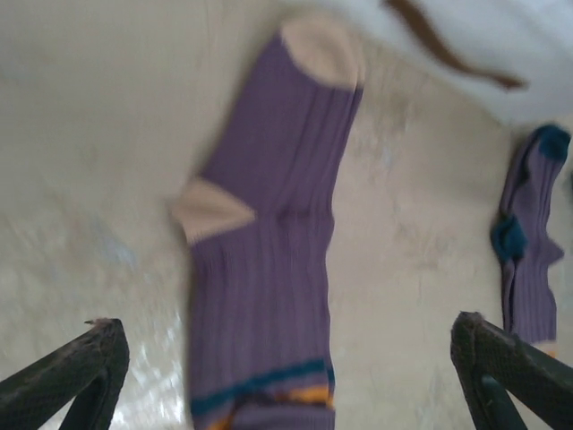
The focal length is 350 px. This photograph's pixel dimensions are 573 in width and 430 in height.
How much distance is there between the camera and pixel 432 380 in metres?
0.315

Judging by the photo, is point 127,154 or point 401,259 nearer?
point 127,154

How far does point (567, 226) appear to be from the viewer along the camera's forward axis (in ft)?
1.527

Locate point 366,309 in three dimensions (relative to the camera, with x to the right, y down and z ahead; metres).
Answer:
(0.068, 0.078, 0.282)

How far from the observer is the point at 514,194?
0.390 meters

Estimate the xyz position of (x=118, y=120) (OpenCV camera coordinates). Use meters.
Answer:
(-0.094, -0.053, 0.199)

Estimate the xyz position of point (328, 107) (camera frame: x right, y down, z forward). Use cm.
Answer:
(3.4, -8.0, 26.3)

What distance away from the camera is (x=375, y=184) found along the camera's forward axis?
0.296 m

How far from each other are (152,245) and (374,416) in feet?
0.727

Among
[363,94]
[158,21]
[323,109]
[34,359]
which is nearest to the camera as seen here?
[34,359]

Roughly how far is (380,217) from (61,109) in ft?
0.781

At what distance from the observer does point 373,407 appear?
0.278 meters

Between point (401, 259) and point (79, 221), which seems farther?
point (401, 259)

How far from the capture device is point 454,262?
13.43 inches

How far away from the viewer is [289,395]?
22.8 cm

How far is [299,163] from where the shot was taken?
0.248 metres

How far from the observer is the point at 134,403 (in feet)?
0.634

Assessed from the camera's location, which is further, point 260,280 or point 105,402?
point 260,280

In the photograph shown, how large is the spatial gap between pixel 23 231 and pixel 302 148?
173mm

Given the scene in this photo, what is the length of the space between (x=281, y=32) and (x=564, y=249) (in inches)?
18.37

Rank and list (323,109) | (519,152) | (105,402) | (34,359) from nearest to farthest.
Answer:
(105,402)
(34,359)
(323,109)
(519,152)

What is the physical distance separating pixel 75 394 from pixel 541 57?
37.9 centimetres

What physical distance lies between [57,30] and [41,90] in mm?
36
